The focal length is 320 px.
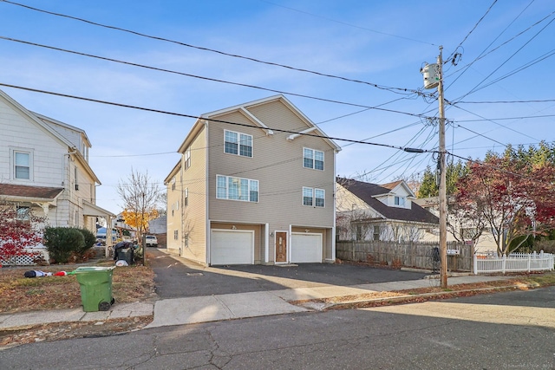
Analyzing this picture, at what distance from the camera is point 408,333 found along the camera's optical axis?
20.1 ft

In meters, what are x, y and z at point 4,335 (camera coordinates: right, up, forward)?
(-5.14, -2.84, 6.07)

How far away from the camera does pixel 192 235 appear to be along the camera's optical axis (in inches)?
805

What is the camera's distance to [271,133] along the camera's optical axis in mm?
20188

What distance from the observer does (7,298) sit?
27.2ft

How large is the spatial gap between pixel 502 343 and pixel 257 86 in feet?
27.1

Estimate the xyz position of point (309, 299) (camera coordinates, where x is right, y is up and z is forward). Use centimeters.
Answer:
(92, -334, 941)

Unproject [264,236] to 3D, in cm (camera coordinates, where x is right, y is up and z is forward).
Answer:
(-77, -312, 1969)

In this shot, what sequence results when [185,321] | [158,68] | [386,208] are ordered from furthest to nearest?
[386,208] → [158,68] → [185,321]

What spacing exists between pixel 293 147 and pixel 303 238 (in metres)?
6.20

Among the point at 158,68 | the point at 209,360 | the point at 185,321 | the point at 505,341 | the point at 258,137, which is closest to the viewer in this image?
the point at 209,360

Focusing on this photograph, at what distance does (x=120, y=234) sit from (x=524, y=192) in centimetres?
3708

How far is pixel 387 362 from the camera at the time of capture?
4.65 metres

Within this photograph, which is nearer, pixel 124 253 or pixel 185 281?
pixel 185 281

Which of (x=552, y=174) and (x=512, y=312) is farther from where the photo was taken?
(x=552, y=174)

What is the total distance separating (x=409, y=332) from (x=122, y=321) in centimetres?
595

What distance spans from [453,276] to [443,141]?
22.1 feet

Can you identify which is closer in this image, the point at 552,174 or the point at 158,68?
the point at 158,68

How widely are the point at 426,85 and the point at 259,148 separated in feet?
34.1

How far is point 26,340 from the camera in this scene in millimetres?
5773

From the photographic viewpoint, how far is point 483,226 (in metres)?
17.0

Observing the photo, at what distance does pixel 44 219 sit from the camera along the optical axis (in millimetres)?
13586

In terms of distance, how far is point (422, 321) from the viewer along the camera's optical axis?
23.1 ft
